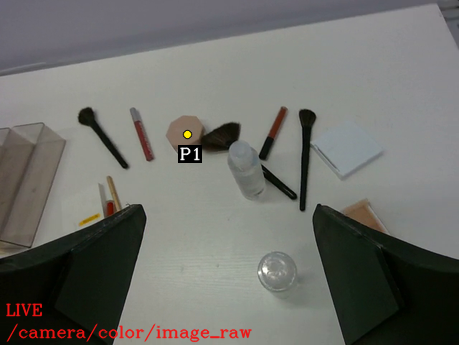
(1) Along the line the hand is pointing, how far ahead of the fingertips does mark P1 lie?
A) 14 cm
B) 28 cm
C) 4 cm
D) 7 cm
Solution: B
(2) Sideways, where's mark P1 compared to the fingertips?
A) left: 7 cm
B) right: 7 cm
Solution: A
